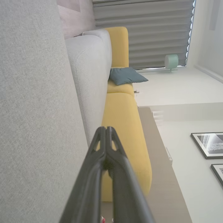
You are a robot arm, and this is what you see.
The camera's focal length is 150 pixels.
Find the real distance, not the image one, between the blue-grey pillow seen at column 126, row 76 and the spot at pixel column 121, row 103. Give it in m.
0.63 m.

Find the real distance, not the image one, between the spot at pixel column 98, row 102 and the spot at pixel column 166, row 80. Give it in m.
2.51 m.

Find the real distance, not the image one, between the spot at pixel column 80, row 25 and the spot at pixel column 193, row 17. Give it in m.
2.60 m.

Find the real distance, not the image one, between the spot at pixel column 163, row 9 and the spot at pixel column 96, row 76. Give it in m.
3.29 m.

Of the blue-grey pillow seen at column 126, row 76 and the spot at pixel column 166, row 80, which sits deeper in the scene?
The spot at pixel column 166, row 80.

